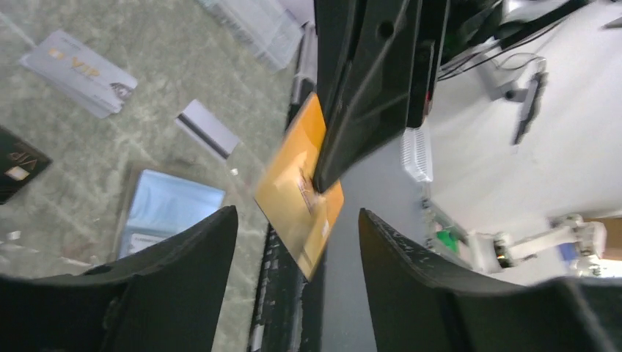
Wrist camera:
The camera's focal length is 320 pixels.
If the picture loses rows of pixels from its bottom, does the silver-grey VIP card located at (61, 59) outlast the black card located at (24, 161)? yes
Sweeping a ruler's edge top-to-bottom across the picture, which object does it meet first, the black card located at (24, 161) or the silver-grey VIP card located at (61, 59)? the silver-grey VIP card
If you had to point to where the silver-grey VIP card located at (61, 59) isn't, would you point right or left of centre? right
